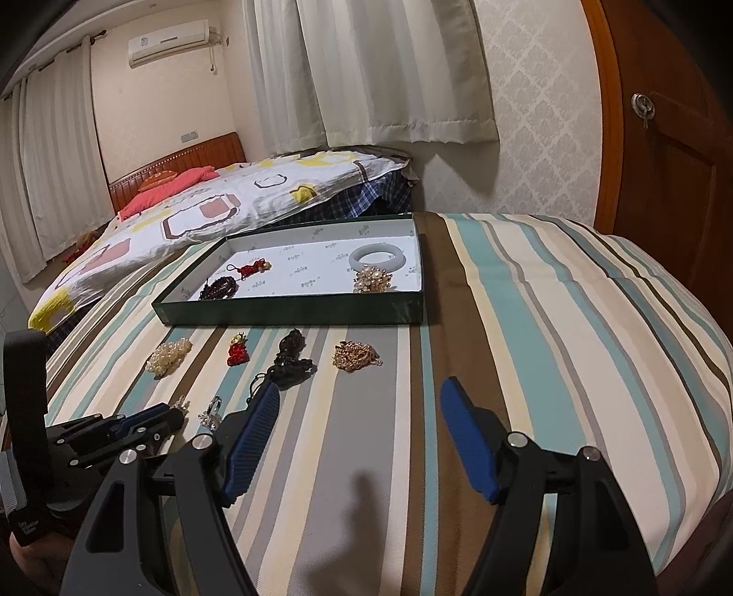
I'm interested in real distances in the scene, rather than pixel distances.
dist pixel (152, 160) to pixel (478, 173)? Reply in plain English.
They're about 106.5 inches apart.
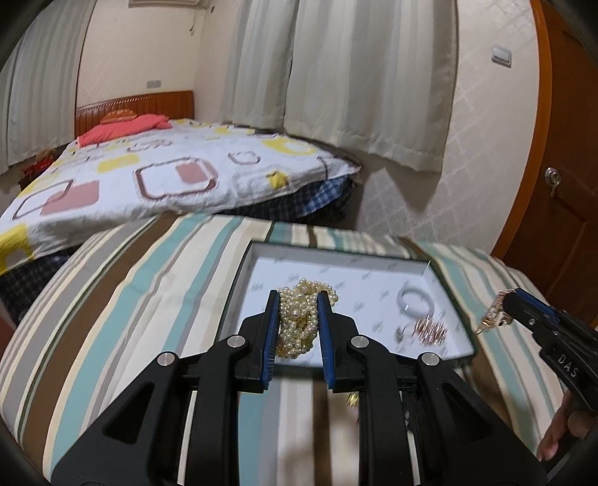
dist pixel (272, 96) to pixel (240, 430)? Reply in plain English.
They're about 55.1 inches apart.
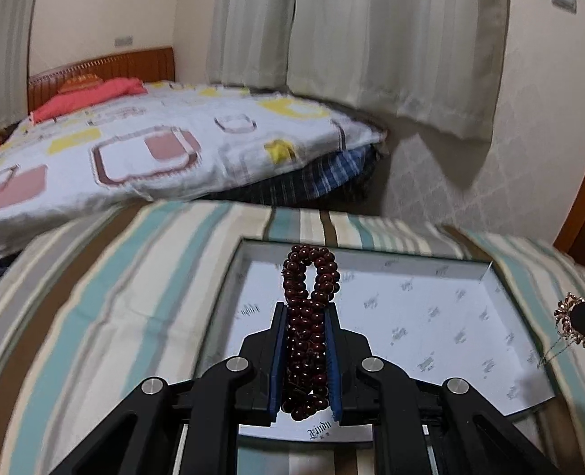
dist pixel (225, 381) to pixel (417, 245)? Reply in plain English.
They're about 14.0 inches apart.
